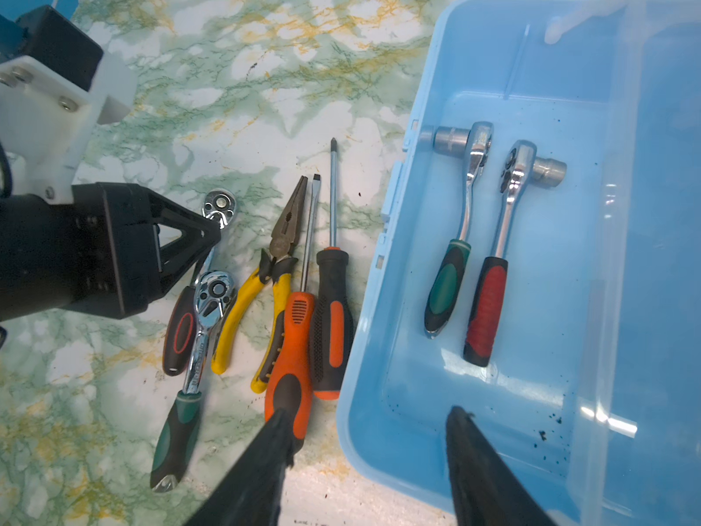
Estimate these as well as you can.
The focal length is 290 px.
1. the surface at <572, 432> vs the green-handled ratchet near <204, 319>, which is further away
the green-handled ratchet near <204, 319>
2. How far into the scene is the surface at <668, 37>, counting from the camera?
about 15.2 cm
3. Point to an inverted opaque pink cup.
inverted opaque pink cup not visible
4. How far from the camera would you say the surface at <492, 330> is?
about 18.0 cm
